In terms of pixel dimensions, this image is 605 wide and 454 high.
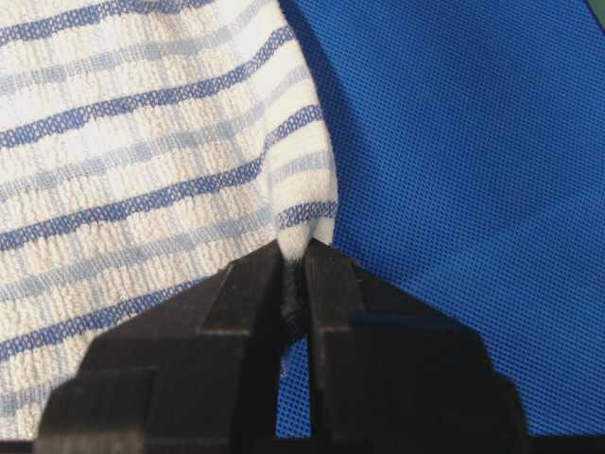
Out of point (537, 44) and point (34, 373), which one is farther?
point (537, 44)

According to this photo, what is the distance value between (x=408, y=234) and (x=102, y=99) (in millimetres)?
97

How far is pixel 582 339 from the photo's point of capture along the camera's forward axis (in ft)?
0.597

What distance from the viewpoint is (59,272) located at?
169 millimetres

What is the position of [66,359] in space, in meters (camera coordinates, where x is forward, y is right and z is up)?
(0.166, -0.063, -0.034)

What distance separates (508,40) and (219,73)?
0.315 feet

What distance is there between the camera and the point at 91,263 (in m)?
0.171

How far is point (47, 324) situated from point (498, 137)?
14.4 centimetres

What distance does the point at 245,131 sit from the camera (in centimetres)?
18.3

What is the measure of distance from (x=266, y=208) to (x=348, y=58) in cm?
5.4

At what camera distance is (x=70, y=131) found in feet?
0.578

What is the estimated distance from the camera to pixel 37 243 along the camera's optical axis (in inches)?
6.69

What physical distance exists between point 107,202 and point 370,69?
89 mm

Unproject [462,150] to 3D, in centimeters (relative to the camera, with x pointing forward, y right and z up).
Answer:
(18.9, 5.1, 2.6)

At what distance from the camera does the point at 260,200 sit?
0.180 m

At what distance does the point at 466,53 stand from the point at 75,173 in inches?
5.00

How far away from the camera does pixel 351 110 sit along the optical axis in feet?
0.609

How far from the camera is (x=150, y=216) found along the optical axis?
175 millimetres

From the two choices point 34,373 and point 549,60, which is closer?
point 34,373

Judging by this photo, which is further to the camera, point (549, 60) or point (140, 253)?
point (549, 60)

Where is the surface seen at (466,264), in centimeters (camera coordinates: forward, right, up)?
(18.0, 4.9, -0.8)
